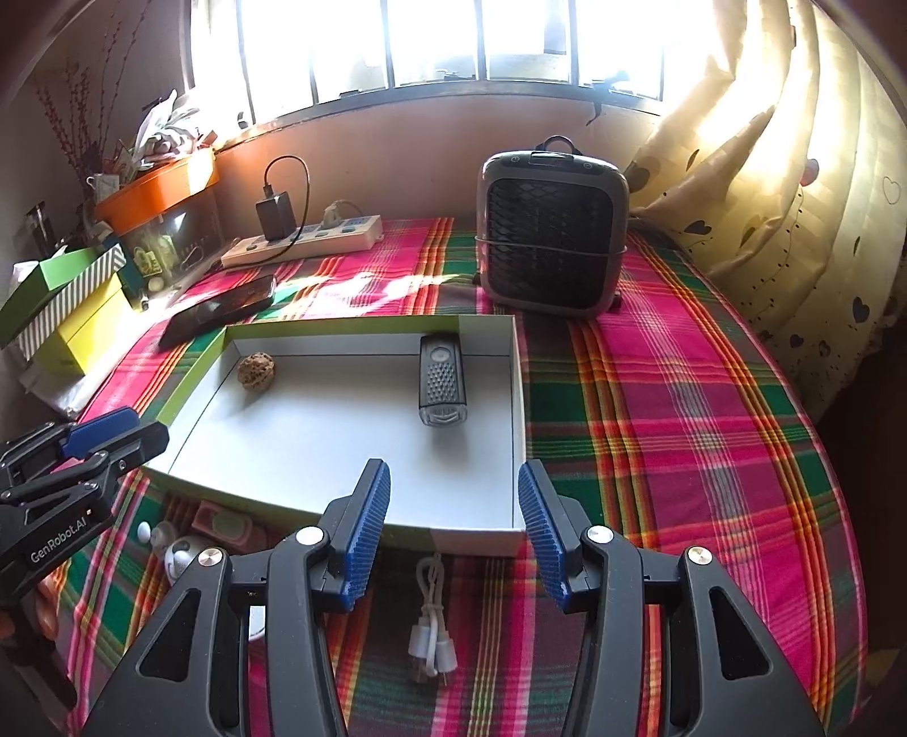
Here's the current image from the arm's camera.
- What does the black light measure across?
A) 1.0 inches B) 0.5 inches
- A
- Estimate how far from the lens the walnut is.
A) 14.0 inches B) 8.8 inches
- B
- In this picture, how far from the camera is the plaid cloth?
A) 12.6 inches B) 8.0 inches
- B
